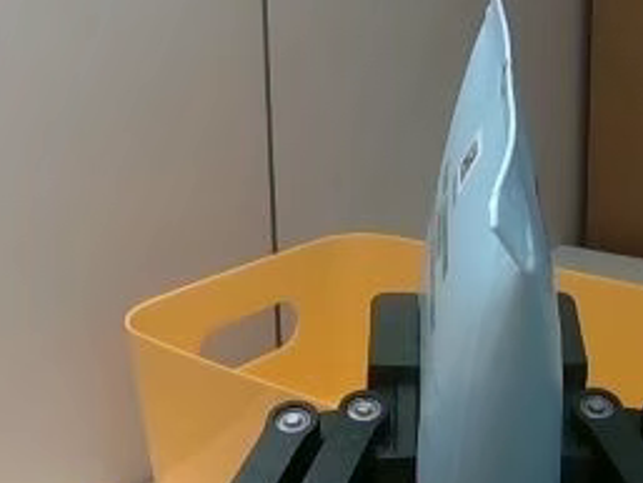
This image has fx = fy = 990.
As the crow flies, the surface at (x=208, y=183) to the surface at (x=636, y=291) is 25.5 centimeters.
Looking through the camera, the surface at (x=198, y=334) is about 56.3 centimeters away.
The range from the camera to the surface at (x=529, y=354) is 12.9 centimeters.
The segment joining the surface at (x=359, y=111) and the surface at (x=198, y=334) has a length of 21.3 centimeters.
The surface at (x=273, y=191) is farther from the camera than the surface at (x=636, y=291) by 10.9 centimeters.
Taking depth into account, the surface at (x=98, y=381) and the surface at (x=273, y=191) are 16.1 centimeters apart.
The surface at (x=98, y=381) lies at roughly 56.0 centimeters from the camera.
The range from the camera to the surface at (x=359, y=111) is 69.2 centimeters.
